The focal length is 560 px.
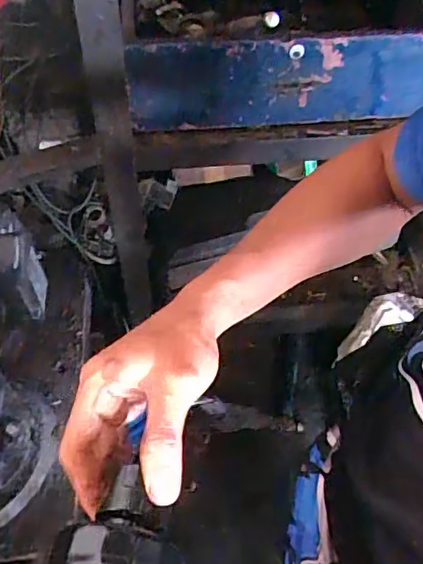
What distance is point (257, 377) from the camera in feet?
5.08

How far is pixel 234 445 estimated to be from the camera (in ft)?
5.04

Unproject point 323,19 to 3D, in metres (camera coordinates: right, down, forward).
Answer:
(0.210, -0.495, 1.003)

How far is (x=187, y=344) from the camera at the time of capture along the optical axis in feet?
1.20

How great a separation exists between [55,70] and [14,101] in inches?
4.31

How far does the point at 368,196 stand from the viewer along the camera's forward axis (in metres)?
0.48

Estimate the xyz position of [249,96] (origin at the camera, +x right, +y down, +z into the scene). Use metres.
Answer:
(0.058, -0.287, 0.835)

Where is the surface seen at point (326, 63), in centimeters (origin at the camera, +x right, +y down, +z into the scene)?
(17.4, -33.3, 81.6)

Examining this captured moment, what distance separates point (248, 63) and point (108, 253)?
0.48m

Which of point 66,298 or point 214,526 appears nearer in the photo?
point 66,298

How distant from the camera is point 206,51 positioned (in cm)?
77.5

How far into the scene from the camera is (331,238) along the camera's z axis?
1.518 ft

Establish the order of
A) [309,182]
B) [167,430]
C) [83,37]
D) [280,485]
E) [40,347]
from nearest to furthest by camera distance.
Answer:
[167,430] → [309,182] → [83,37] → [40,347] → [280,485]

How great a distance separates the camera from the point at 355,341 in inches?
49.30

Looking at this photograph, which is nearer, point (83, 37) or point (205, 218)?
point (83, 37)

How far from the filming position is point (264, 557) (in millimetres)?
1367

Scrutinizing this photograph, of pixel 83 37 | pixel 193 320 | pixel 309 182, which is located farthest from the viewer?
pixel 83 37

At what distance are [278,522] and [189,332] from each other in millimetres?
1232

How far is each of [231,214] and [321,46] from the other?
24.10 inches

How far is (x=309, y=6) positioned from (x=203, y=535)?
46.69 inches

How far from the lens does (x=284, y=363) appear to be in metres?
1.55

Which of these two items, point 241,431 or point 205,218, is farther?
point 241,431

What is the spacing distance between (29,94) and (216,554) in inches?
42.77
